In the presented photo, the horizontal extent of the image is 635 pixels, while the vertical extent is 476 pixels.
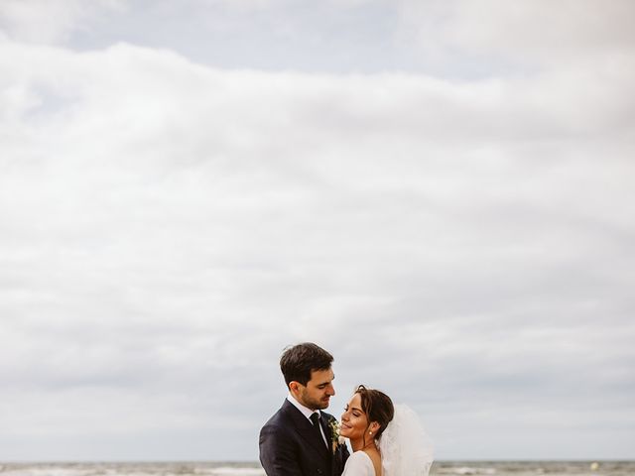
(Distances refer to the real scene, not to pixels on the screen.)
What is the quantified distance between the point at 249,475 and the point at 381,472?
145ft

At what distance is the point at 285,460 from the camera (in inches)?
249

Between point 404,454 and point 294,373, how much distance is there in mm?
1111

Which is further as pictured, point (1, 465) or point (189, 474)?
point (1, 465)

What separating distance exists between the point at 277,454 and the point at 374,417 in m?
0.83

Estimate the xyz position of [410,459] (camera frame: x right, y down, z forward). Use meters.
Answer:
(0.72, 1.72, 6.67)

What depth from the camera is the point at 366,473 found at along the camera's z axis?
6395 millimetres

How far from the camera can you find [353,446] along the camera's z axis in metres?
6.70

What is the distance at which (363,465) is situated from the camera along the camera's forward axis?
21.0 ft

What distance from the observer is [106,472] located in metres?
51.1

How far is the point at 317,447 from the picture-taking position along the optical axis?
653 cm

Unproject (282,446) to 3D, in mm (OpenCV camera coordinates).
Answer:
(-260, 1540, 6352)

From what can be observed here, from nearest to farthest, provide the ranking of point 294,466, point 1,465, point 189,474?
point 294,466
point 189,474
point 1,465

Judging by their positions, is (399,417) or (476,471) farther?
(476,471)

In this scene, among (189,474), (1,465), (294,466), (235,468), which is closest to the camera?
(294,466)

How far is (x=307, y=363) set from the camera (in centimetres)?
631

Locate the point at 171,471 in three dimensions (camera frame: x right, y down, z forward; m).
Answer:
(-9.04, 14.44, 53.22)

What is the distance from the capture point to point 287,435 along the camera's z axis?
6379 millimetres

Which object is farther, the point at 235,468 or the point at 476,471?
the point at 235,468

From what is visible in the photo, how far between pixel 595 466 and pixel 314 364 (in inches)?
2288

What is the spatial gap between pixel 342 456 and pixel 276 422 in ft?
2.37

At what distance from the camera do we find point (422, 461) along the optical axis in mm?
6785

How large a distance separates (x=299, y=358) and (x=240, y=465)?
210 ft
